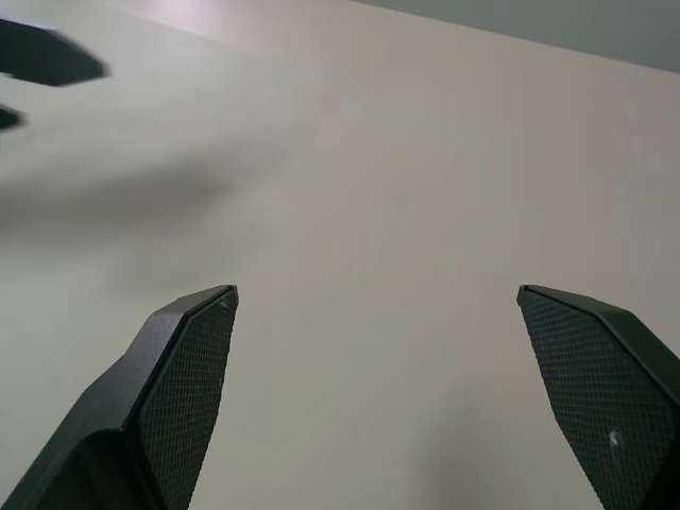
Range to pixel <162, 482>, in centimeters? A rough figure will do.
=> about 6 centimeters
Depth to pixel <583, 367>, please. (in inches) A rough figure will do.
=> about 3 inches
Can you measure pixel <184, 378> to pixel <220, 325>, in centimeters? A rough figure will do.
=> about 2 centimeters
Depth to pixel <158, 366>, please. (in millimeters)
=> about 64 millimeters
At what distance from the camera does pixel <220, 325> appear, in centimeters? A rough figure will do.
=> about 9 centimeters
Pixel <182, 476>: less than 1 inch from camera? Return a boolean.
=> false
